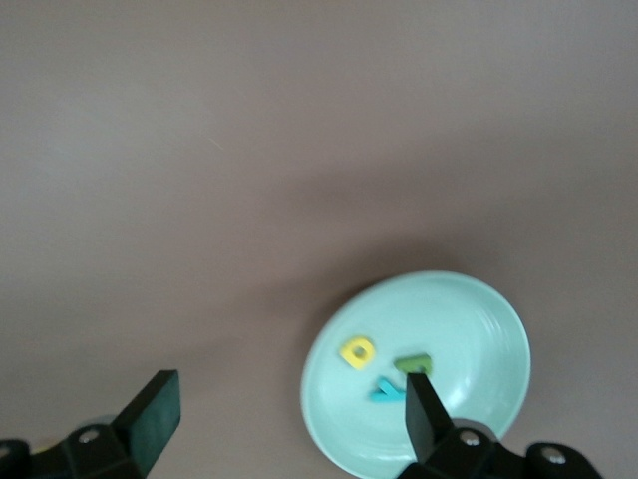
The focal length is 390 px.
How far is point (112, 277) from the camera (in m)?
0.294
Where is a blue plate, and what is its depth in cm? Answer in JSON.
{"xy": [440, 323], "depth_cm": 33.0}
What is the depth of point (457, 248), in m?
0.322
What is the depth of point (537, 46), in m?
0.293
